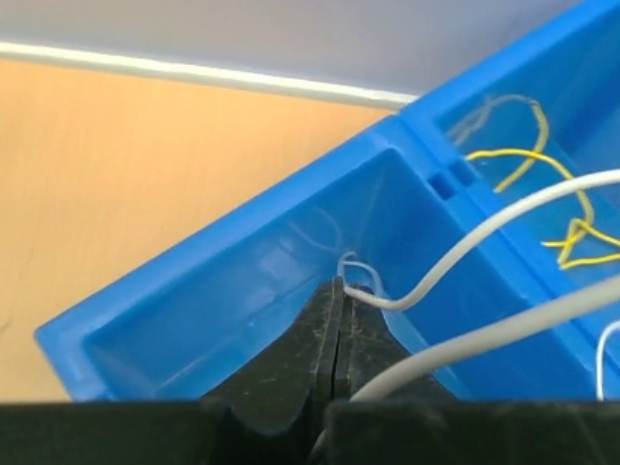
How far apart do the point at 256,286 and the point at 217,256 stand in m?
0.058

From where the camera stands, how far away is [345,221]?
26.4cm

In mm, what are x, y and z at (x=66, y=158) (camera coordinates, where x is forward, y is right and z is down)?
(343, -135, -41)

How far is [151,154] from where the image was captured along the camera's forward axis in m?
0.348

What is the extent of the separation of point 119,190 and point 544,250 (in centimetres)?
23.1

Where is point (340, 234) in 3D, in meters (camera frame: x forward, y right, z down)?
(0.274, 0.015, 0.001)

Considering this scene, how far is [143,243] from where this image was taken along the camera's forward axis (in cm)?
32.7

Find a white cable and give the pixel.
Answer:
(516, 214)

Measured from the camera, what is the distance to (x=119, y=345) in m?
0.214

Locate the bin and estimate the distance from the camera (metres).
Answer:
[184, 313], 0.231 metres

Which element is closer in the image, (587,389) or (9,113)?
(587,389)

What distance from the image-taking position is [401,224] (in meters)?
0.258

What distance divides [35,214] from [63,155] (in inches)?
1.48

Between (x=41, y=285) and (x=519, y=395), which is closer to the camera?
(x=519, y=395)

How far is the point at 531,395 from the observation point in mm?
242

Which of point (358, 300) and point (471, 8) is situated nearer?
point (358, 300)

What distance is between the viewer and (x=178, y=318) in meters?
0.230

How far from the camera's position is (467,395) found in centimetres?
29.9

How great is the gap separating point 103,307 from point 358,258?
0.150 m
